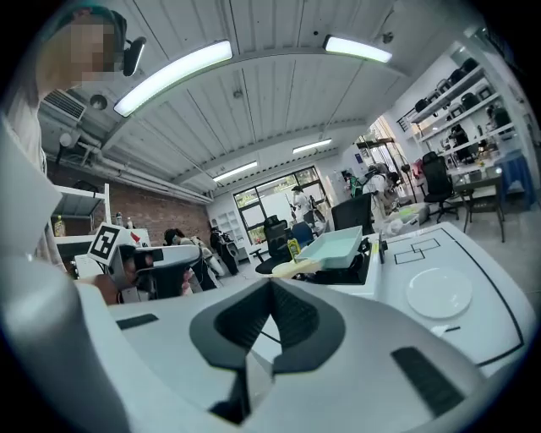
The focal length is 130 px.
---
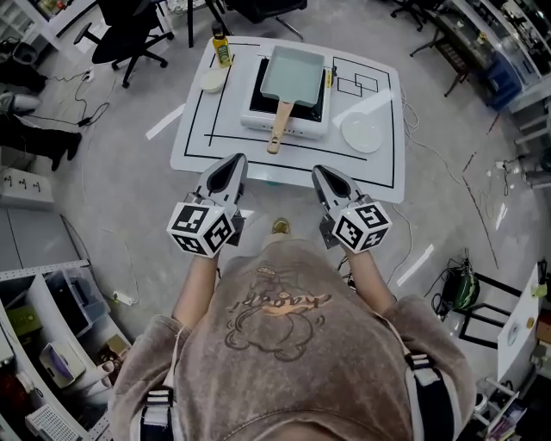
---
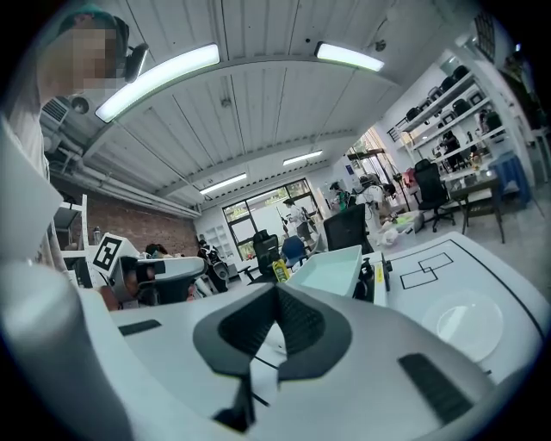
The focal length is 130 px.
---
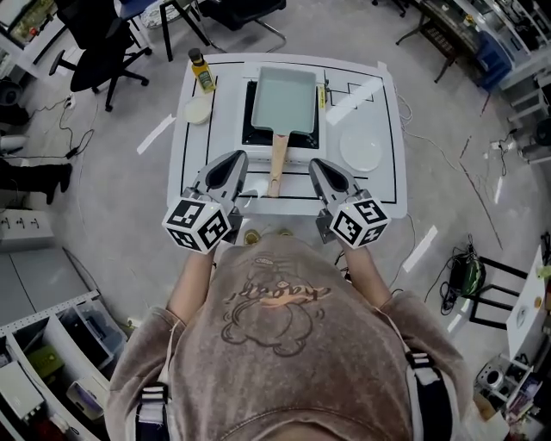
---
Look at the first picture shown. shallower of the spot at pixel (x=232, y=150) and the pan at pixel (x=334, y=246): the pan at pixel (x=334, y=246)
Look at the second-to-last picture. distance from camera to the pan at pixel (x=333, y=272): 30cm
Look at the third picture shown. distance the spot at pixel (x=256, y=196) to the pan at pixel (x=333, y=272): 391cm
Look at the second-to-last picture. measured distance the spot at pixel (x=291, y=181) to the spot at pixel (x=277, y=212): 116cm
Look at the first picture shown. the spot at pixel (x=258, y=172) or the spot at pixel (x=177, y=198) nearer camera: the spot at pixel (x=177, y=198)
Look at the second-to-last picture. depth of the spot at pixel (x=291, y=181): 421cm
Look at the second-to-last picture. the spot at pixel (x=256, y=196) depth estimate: 405cm
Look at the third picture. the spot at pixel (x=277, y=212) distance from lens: 405cm
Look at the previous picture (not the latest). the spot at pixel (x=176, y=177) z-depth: 233cm
